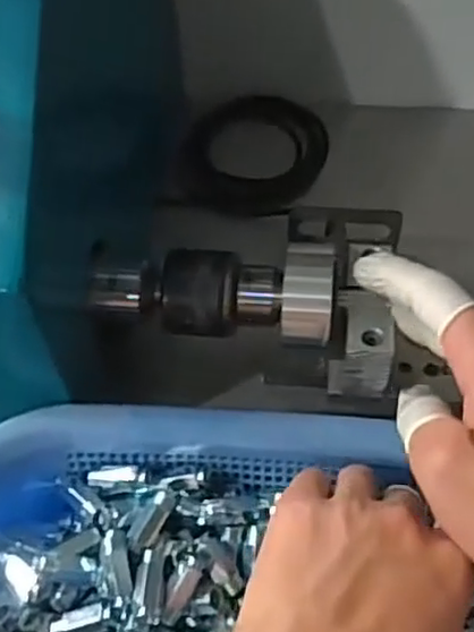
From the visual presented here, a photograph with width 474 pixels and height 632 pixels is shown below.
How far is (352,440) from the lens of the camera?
31.9cm

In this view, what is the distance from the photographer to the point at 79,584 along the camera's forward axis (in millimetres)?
313

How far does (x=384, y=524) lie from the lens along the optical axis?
0.844ft

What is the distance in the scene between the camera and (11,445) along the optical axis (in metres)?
0.32

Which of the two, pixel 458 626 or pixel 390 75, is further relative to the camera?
pixel 390 75

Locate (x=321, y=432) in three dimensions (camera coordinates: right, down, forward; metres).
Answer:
(0.037, 0.051, 0.323)

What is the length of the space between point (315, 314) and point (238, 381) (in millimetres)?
90

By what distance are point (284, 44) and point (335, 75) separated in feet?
0.14

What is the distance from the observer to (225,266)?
33.1cm

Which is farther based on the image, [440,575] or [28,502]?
[28,502]

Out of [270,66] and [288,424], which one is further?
[270,66]

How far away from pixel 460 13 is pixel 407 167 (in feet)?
0.34

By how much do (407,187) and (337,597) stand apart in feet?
1.04

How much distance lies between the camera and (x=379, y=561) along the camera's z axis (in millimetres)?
248

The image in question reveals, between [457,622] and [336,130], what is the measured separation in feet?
1.16

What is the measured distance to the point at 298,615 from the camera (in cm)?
23.8

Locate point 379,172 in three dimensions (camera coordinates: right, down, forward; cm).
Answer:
(9.7, -9.8, 49.5)

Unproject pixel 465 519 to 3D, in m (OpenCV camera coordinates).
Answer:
(0.074, 0.066, 0.240)

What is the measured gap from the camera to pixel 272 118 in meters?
0.51

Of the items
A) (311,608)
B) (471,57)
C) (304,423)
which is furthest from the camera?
(471,57)

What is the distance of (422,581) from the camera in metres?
0.25

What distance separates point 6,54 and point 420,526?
226mm

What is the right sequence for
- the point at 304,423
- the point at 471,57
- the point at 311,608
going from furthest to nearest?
1. the point at 471,57
2. the point at 304,423
3. the point at 311,608
